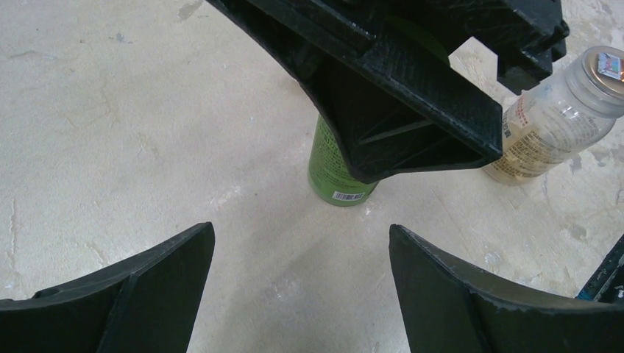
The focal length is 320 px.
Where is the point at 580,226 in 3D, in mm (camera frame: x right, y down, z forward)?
(197, 36, 233)

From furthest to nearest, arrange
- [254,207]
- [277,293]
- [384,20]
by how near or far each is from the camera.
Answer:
1. [254,207]
2. [277,293]
3. [384,20]

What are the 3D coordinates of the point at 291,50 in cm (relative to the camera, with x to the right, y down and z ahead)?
(-0.7, -3.8, 9.3)

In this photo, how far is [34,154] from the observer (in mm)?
211

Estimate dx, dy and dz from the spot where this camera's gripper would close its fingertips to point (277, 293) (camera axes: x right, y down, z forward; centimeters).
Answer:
(-1.6, 4.5, 4.2)

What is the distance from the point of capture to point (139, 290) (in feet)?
0.278

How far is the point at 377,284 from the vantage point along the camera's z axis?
0.654 feet

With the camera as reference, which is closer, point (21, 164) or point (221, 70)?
point (21, 164)

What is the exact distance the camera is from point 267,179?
0.728 ft

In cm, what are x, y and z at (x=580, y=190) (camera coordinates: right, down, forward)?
(20.8, 1.0, 24.8)

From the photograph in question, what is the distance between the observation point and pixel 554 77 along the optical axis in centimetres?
18.9

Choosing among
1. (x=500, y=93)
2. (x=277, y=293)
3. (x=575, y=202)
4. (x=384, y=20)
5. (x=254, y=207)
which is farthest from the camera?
(x=500, y=93)

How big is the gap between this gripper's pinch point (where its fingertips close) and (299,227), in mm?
62

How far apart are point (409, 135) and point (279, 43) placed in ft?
0.195

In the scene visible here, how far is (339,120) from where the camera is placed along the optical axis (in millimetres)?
130

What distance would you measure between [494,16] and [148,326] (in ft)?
0.395

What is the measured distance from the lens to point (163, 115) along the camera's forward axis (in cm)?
23.5

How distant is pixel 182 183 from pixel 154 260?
12.7 centimetres

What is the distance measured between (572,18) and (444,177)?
274 mm

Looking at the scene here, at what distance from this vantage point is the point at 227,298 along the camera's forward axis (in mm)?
186

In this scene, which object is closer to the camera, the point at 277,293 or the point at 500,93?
the point at 277,293

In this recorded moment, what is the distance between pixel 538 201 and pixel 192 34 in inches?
12.28

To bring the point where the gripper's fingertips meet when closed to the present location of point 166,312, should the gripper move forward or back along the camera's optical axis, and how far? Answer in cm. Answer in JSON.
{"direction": "back", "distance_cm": 4.8}

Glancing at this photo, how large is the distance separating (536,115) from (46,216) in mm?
309

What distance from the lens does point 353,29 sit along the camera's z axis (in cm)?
7.2

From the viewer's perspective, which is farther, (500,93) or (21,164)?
(500,93)

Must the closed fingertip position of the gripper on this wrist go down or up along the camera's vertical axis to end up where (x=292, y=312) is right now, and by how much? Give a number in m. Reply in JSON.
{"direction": "down", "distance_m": 0.055}
